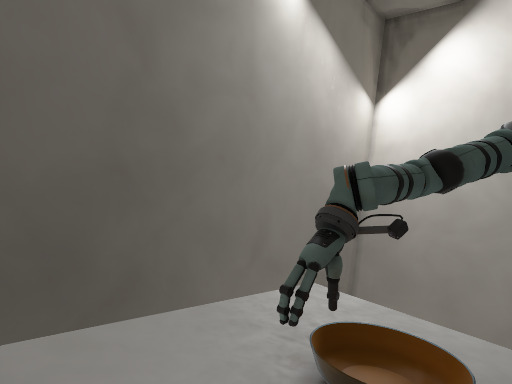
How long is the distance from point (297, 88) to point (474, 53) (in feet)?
4.30

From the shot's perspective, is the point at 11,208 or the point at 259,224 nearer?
the point at 11,208

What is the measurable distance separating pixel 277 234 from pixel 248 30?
1182mm

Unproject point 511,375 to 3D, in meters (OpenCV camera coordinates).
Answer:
(0.382, 0.274, 0.530)

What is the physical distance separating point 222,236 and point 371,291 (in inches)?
61.70

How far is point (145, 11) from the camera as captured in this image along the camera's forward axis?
146.6cm

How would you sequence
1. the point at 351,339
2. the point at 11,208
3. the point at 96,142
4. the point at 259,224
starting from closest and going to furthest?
the point at 351,339 → the point at 11,208 → the point at 96,142 → the point at 259,224

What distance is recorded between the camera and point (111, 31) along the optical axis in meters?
1.38

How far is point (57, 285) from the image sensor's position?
1.33 metres

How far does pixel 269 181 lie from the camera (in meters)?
2.11

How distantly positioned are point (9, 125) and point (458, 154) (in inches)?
52.01

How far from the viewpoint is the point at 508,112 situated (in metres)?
2.29

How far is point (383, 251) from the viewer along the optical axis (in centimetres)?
280.2

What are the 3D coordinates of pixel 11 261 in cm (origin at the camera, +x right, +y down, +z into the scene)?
(-83.9, 23.8, 121.7)

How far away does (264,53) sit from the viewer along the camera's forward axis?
6.485ft

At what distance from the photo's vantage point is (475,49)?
2.45 m

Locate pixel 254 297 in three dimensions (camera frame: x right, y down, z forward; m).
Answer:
(-0.003, 0.224, 0.752)

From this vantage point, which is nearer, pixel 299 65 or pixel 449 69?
pixel 299 65

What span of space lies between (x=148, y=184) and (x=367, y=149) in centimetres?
198.0

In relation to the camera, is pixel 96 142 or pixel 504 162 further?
pixel 96 142

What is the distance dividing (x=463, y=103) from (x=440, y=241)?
0.98 metres

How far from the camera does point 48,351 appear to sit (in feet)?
1.46

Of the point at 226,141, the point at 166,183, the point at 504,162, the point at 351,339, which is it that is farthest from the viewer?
the point at 226,141
